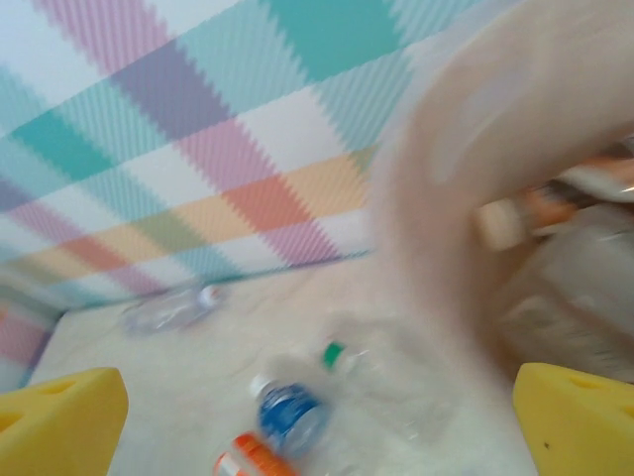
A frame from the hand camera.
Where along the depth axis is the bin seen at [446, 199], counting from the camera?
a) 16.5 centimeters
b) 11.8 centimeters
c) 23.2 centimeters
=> c
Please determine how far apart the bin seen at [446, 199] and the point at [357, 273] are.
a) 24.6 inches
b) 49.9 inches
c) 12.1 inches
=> c
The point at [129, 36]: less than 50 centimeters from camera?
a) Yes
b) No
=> a
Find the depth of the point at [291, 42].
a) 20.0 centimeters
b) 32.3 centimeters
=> b
